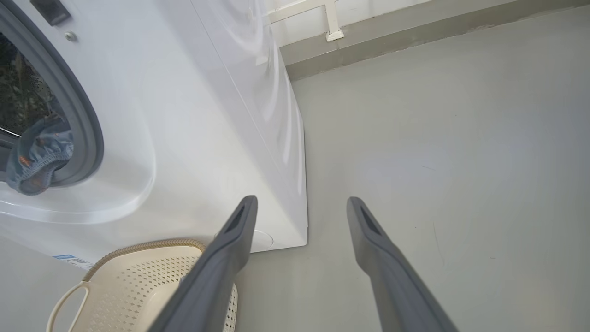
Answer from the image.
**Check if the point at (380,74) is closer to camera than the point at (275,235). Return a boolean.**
False

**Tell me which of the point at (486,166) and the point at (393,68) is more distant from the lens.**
point at (393,68)

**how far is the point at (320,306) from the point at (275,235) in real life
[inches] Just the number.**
5.2

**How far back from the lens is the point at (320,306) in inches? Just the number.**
14.3

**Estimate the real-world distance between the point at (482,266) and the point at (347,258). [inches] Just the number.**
7.8

